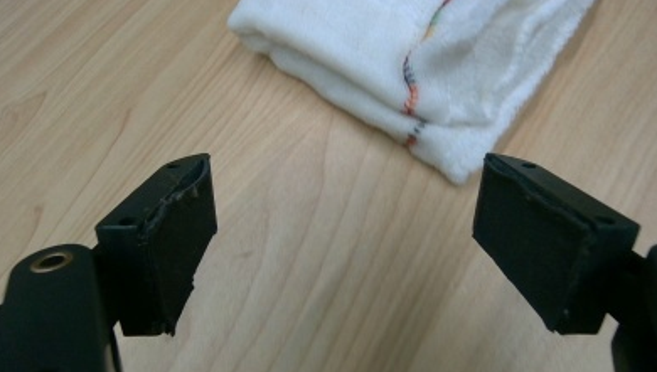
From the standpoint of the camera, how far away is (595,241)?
68mm

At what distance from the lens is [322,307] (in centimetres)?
13.7

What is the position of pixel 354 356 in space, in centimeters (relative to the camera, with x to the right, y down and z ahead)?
(0.9, 6.0, 12.8)

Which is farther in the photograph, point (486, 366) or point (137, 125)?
point (137, 125)

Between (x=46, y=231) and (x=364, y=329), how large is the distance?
156 mm

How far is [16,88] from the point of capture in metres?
0.22

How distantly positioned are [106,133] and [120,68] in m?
0.04

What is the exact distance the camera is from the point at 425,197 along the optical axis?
5.79 inches

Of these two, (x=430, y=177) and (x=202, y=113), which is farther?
(x=202, y=113)

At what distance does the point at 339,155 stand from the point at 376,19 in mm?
60

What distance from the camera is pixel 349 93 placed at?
16.2 centimetres

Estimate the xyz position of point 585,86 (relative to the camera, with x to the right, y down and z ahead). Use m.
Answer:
(0.108, -0.042, 0.155)

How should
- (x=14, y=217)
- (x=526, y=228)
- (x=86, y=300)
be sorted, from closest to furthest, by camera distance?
(x=86, y=300) < (x=526, y=228) < (x=14, y=217)

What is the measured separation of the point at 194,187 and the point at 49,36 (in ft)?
0.76

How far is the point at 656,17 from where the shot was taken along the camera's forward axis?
0.16 m

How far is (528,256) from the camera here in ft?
0.28

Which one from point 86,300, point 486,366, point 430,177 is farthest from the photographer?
point 430,177

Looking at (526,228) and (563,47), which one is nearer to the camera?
(526,228)

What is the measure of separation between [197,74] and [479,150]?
146 millimetres

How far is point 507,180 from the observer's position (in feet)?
0.29

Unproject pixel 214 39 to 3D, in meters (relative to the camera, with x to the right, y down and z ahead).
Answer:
(-0.064, -0.083, 0.204)

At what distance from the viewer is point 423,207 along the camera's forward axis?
146 millimetres

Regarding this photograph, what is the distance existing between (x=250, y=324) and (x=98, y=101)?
0.15 m
